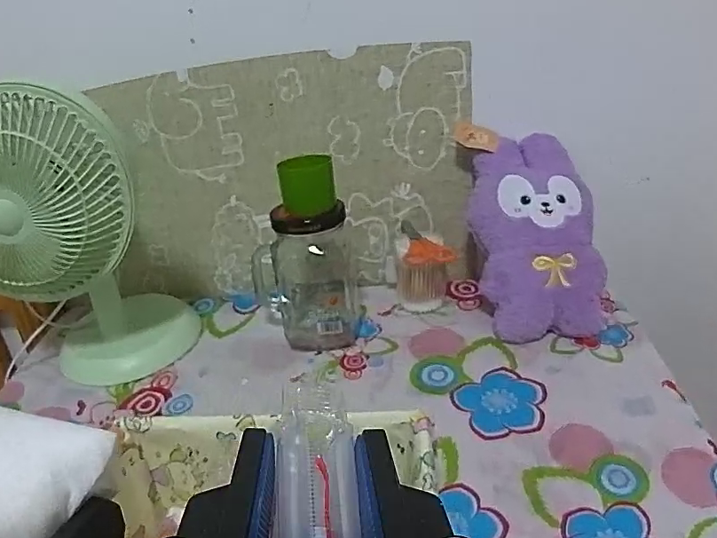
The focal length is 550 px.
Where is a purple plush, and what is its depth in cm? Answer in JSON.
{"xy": [530, 208], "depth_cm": 50.8}
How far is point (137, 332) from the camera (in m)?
0.59
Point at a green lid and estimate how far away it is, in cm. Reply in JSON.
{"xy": [308, 183], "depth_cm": 48.4}
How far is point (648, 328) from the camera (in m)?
0.67
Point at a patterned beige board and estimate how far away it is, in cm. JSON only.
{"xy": [209, 135], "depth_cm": 60.2}
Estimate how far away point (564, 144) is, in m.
0.57
